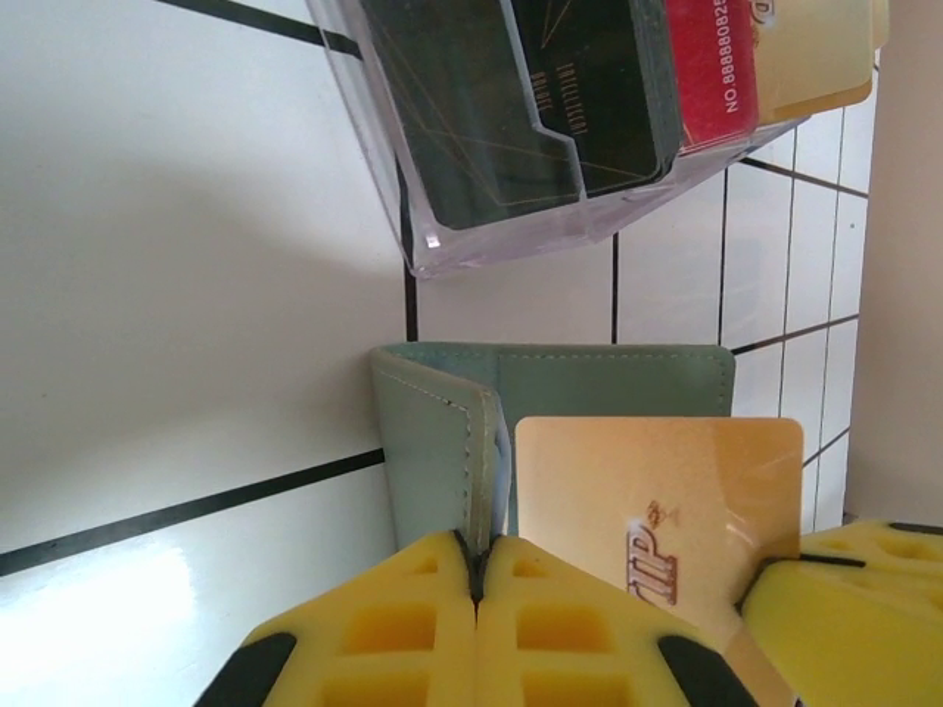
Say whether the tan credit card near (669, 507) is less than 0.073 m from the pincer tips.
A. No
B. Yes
B

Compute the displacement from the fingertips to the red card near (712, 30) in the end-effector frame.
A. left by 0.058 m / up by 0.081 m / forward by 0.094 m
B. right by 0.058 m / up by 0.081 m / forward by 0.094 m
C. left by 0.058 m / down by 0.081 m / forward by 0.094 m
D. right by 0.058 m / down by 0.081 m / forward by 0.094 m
B

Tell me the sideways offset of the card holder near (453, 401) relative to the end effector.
left by 0.004 m

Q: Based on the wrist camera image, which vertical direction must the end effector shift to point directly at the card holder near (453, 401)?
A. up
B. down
A

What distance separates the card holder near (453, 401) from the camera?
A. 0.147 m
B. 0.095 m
B

